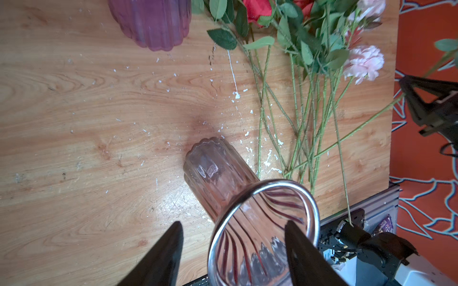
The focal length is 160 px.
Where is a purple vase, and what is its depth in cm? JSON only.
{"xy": [153, 22], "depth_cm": 19.1}
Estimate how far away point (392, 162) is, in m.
0.61
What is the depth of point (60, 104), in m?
0.23
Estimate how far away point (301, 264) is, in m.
0.06
